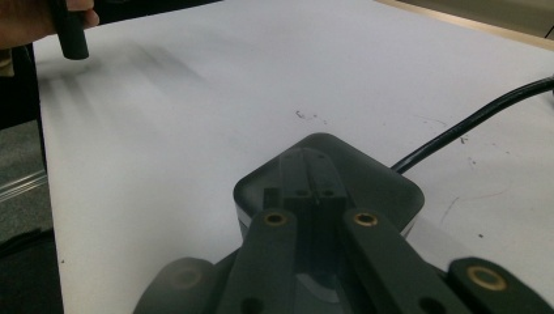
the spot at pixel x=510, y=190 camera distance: 183 millimetres.
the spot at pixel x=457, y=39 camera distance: 359 millimetres.
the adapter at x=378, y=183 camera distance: 115 millimetres.
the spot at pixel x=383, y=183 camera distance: 115 millimetres.
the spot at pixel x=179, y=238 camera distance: 167 millimetres.
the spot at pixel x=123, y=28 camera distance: 443 millimetres.
